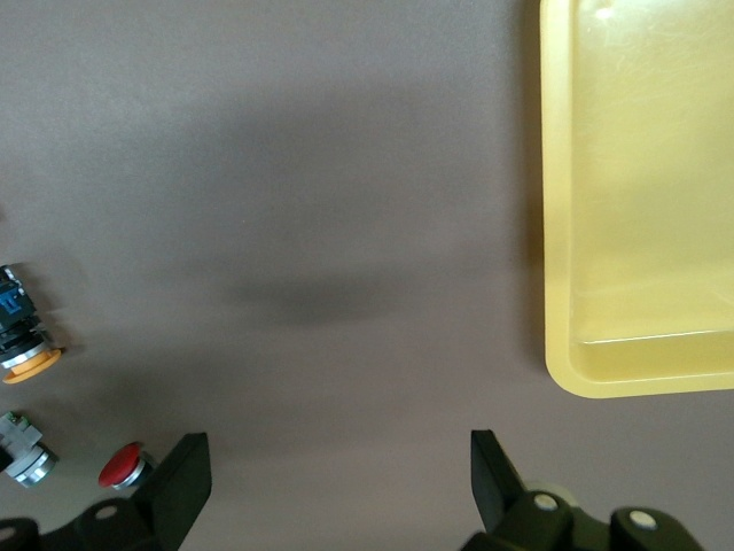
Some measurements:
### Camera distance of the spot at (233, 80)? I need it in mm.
251 millimetres.

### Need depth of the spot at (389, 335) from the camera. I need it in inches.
About 12.4 inches.

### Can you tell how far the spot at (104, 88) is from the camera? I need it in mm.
Its depth is about 259 millimetres.

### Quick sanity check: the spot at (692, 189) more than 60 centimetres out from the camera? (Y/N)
N.

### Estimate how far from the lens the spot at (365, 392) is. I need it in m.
I'd say 0.339 metres.

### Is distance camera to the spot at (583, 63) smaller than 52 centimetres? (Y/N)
Y.

